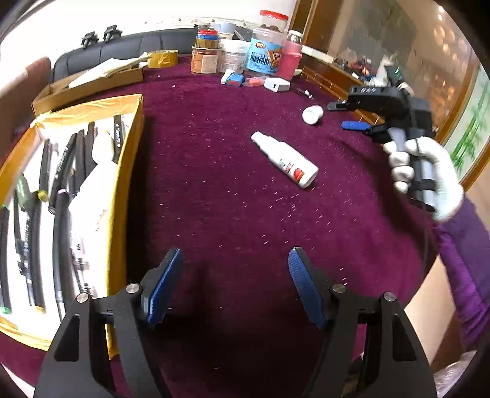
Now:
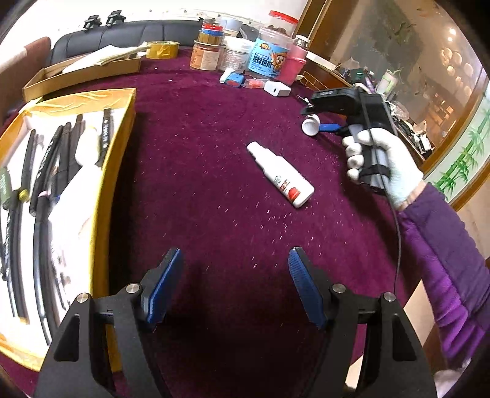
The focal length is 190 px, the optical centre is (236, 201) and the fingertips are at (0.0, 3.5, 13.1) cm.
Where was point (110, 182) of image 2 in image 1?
[125, 178]
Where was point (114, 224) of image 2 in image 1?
[131, 215]
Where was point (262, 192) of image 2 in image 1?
[268, 177]
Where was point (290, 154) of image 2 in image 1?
[294, 142]
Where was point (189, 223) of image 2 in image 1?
[201, 207]
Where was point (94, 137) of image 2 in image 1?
[108, 140]
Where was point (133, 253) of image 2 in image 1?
[149, 240]
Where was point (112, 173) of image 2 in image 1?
[126, 170]
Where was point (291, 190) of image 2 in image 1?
[296, 171]
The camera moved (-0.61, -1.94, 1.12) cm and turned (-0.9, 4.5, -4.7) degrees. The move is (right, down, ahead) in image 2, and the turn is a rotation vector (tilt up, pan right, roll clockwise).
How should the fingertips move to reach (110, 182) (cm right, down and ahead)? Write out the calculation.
In image 1: (125, 178)
Lens distortion: too large to triangulate
Estimated depth ~ 13.4 cm
Right of the camera ~ -10.6 cm
Down from the camera ~ -1.6 cm
Offset = (right, down, depth) - fingertips = (-10.6, -1.6, 13.4) - (0.0, 3.5, 13.1) = (-10.6, -5.1, 0.3) cm
Would closing now pinch that exact spot? no
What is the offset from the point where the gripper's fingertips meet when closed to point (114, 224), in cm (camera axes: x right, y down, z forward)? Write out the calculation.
In image 1: (131, 215)
Lens distortion: too large to triangulate
Estimated depth ~ 13.9 cm
Right of the camera ~ -10.5 cm
Down from the camera ~ 2.0 cm
Offset = (right, down, depth) - fingertips = (-10.5, 2.0, 13.9) - (0.0, 3.5, 13.1) = (-10.5, -1.5, 0.8) cm
Would closing now pinch that exact spot? no
